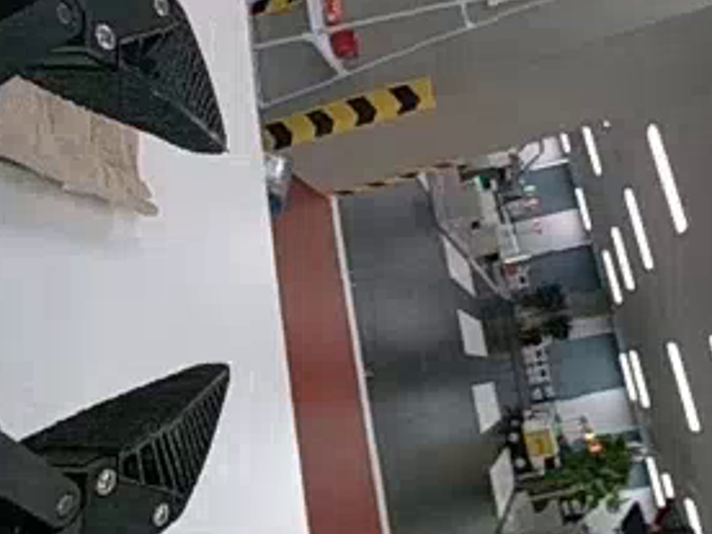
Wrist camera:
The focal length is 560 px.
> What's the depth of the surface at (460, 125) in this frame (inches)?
99.9in
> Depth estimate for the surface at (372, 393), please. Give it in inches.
131.7in
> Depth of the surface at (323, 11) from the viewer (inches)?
86.2in
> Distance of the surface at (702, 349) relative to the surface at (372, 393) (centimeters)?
484.5cm
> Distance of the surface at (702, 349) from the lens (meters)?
6.106m
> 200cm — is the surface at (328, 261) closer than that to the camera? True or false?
false
